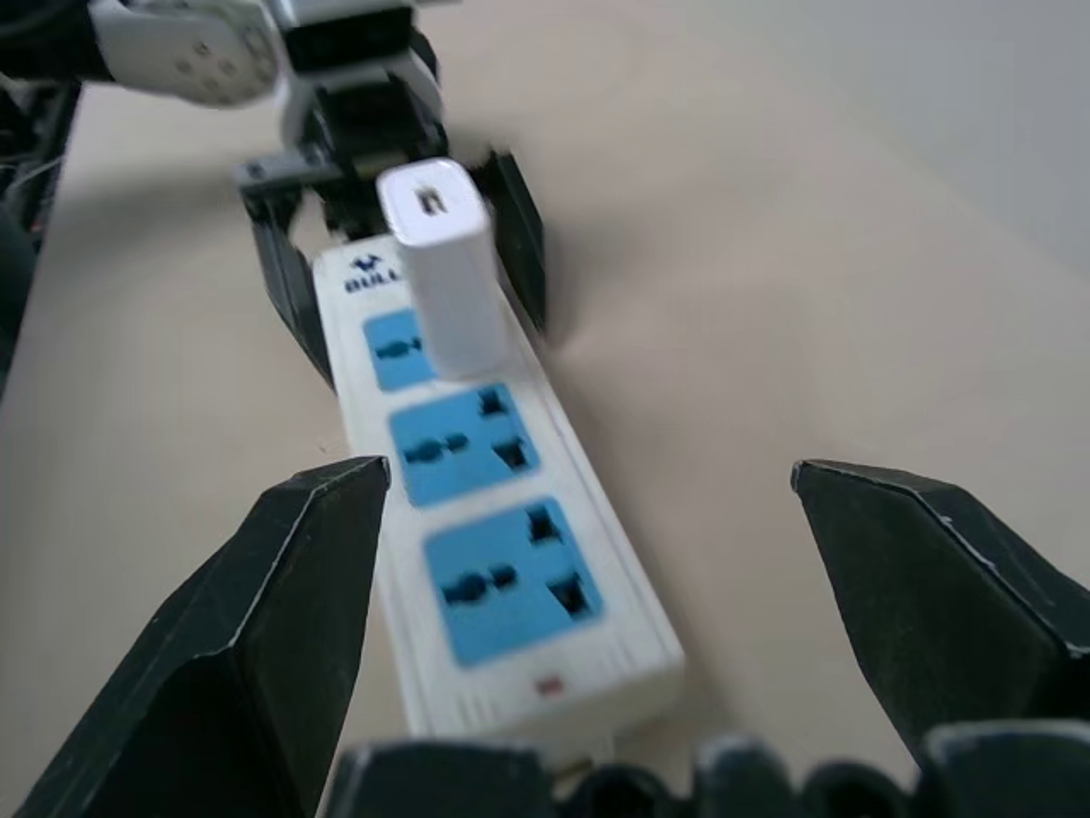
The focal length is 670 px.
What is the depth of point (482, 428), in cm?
18.6
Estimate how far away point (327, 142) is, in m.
0.236
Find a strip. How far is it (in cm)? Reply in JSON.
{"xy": [496, 588], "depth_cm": 15.7}
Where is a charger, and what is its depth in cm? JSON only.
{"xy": [440, 264], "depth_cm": 16.8}
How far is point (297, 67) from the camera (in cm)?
23.1
